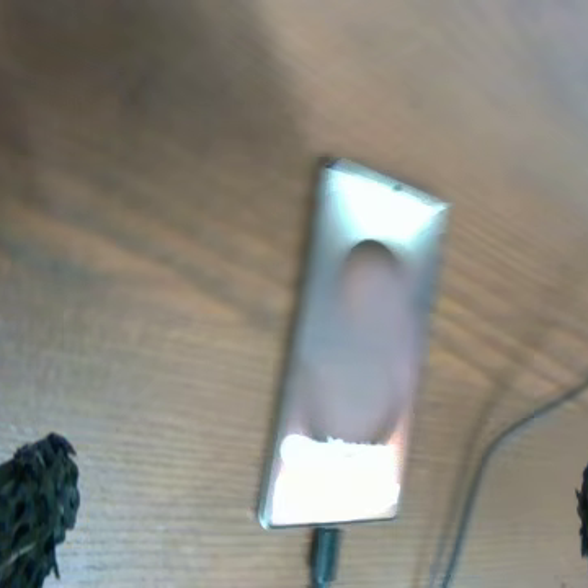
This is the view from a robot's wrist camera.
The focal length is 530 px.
How far is the phone near <334, 472> beyond where the jaws currently end, along the gripper axis? Tell me briefly.
Estimated 111 mm.
Lateral offset, tool tip to the phone near <334, 472>? Tell me briefly.
Looks like 3 mm to the right.
